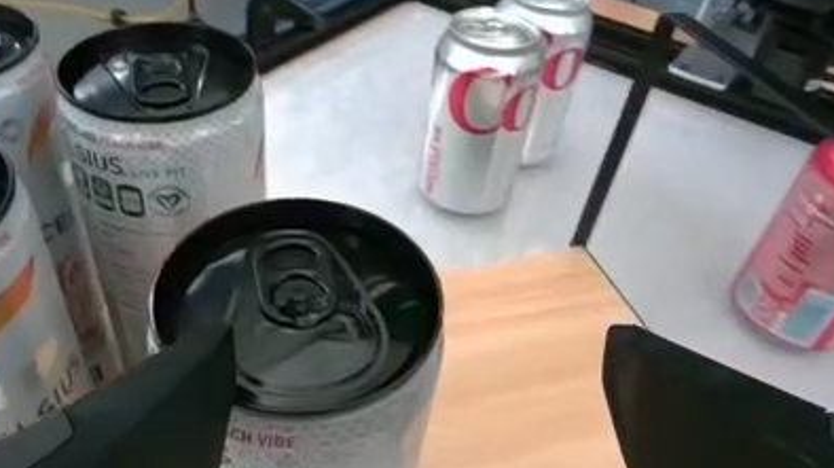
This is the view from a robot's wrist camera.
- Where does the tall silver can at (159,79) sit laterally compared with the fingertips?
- 6.2 cm left
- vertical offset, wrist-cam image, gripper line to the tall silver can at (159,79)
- 3.2 cm up
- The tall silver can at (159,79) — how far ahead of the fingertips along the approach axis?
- 9.0 cm
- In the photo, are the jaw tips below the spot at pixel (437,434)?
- no
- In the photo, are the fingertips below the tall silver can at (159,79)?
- yes
